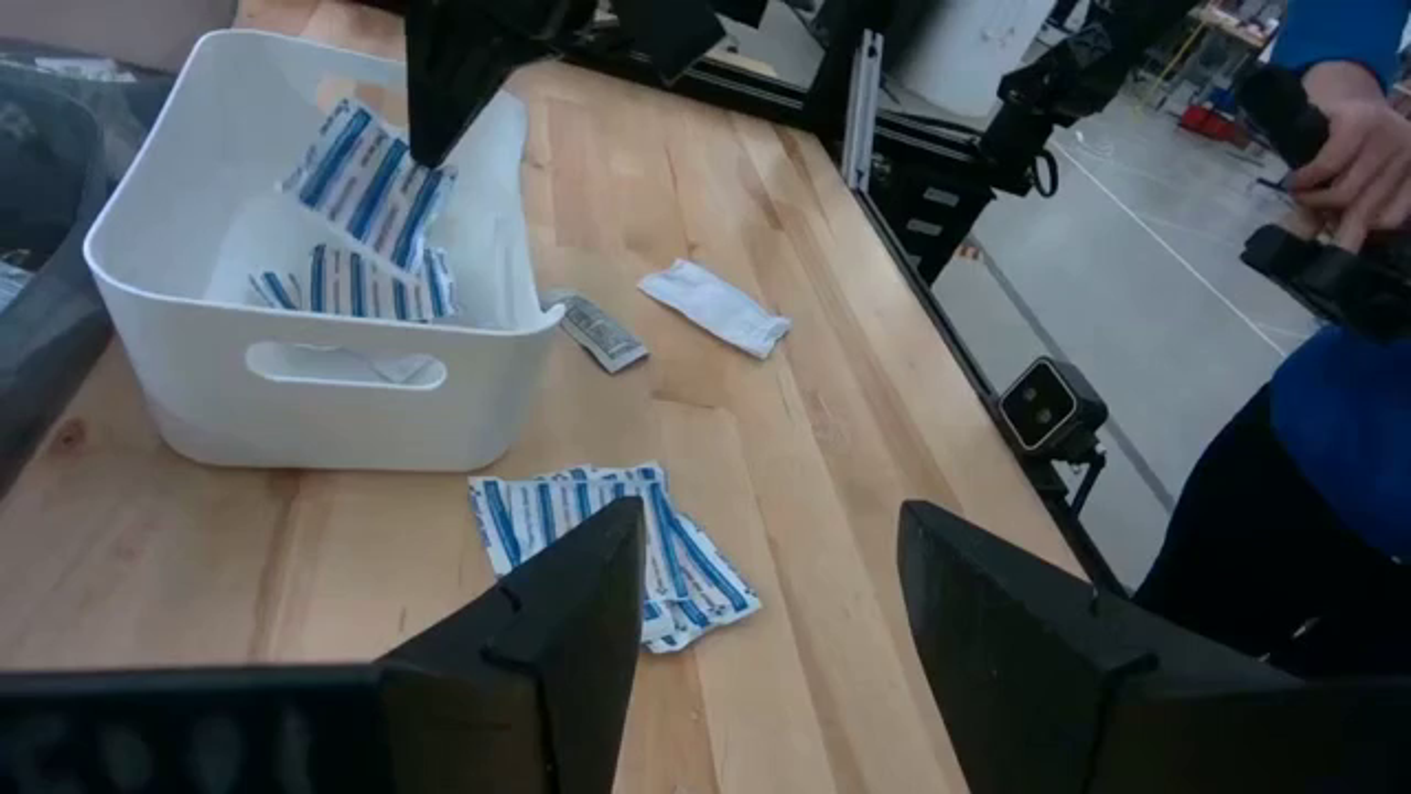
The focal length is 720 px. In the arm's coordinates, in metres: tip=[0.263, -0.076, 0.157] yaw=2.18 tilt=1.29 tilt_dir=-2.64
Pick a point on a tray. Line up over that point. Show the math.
Tray: at (199, 365)
Spot straight below the gripper: below the picture
Offset right in the picture ≈ -0.142 m
Offset up in the picture ≈ 0.102 m
Picture right, in the arm's axes = (cos(yaw), sin(yaw)) = (cos(2.18), sin(2.18)) = (-0.572, 0.820)
Picture up, in the arm's axes = (-sin(yaw), cos(yaw)) = (-0.820, -0.572)
Move = offset right · picture right + offset up · picture up = -0.142 · (-0.572, 0.820) + 0.102 · (-0.820, -0.572) = (-0.002, -0.175) m
Goal = tip + move = (0.263, -0.076) + (-0.002, -0.175) = (0.261, -0.251) m
Distance to move = √((-0.002)² + (-0.175)²) = 0.175 m
Already lined up (within 0.02 m)? 0.175 ≥ 0.02, so no
